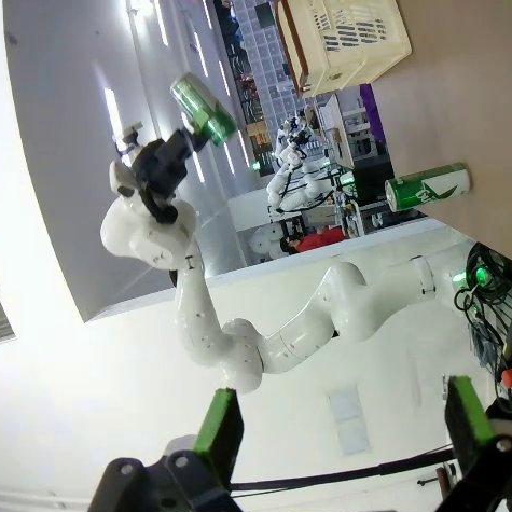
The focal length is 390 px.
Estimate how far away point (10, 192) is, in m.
1.710
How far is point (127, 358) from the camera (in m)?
1.961
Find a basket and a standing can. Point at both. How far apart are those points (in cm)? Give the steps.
Basket: pixel (346, 44), depth ≈ 60.9 cm
Standing can: pixel (428, 189), depth ≈ 57.4 cm
Difference in the image plane ≈ 29.8 cm
Depth difference = 60.9 − 57.4 = 3.5 cm
Straight-line distance = √(difference in the image plane² + depth difference²) = √(29.8² + 3.5²) = 30.0 cm
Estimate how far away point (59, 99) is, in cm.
198.8
